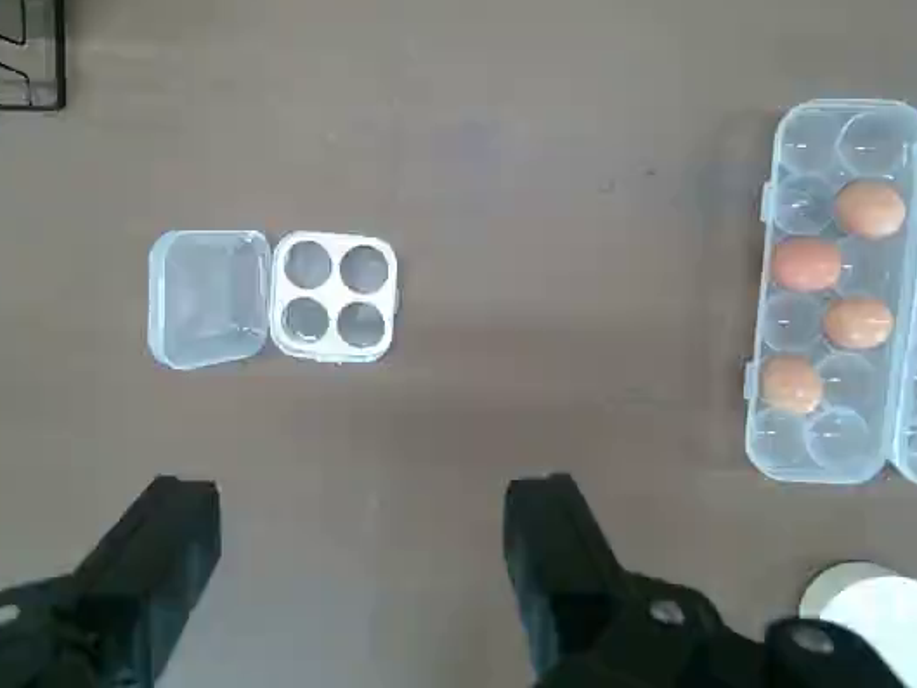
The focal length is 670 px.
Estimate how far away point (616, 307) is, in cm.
56.8
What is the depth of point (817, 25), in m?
0.53
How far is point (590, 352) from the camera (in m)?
0.57
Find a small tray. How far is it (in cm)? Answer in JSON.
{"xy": [337, 298], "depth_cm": 55.1}
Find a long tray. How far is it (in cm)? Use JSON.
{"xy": [824, 292], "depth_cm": 53.3}
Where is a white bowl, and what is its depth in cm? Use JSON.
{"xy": [890, 619], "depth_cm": 53.8}
